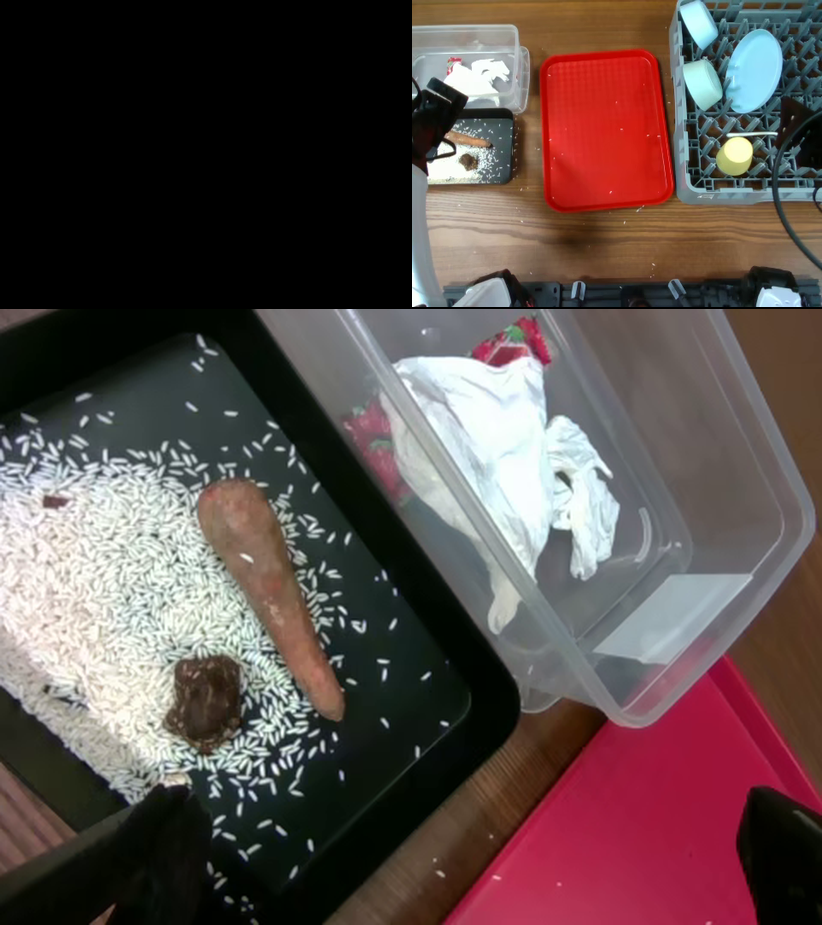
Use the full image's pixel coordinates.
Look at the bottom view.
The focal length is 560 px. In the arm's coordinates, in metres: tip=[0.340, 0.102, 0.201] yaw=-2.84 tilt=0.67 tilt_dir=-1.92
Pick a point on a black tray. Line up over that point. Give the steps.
Black tray: at (423, 676)
Spot straight below the gripper: (293, 705)
Error right in the picture: about 0.072 m
Error up in the picture: about 0.014 m
Picture right, in the arm's axes = (cos(yaw), sin(yaw)) = (cos(-2.84), sin(-2.84)) = (-0.955, -0.297)
Picture up, in the arm's axes = (-sin(yaw), cos(yaw)) = (0.297, -0.955)
Move = error right * picture right + error up * picture up = 0.072 * (-0.955, -0.297) + 0.014 * (0.297, -0.955) = (-0.065, -0.035) m
Goal = tip + move = (0.340, 0.102) + (-0.065, -0.035) = (0.275, 0.067) m
Length of the move = sqrt((-0.065)^2 + (-0.035)^2) = 0.074 m
Lined up to begin with (within 0.02 m)? 0.074 >= 0.02, so no
